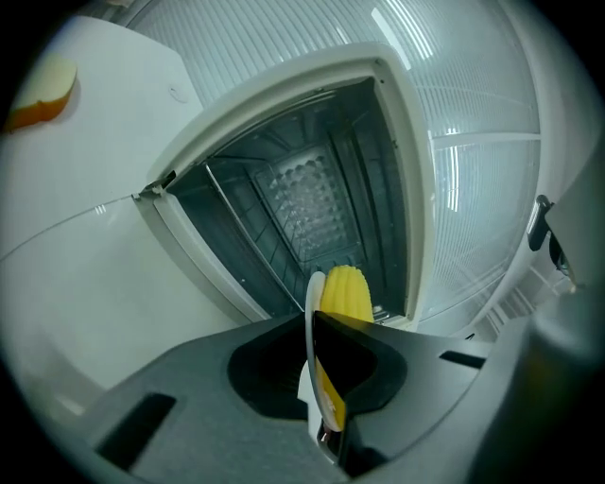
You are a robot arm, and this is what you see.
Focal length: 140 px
Prompt: Locate a dark ribbed chamber and estimate the distance from the camera (inches).
Response: <302, 208>, 14 in

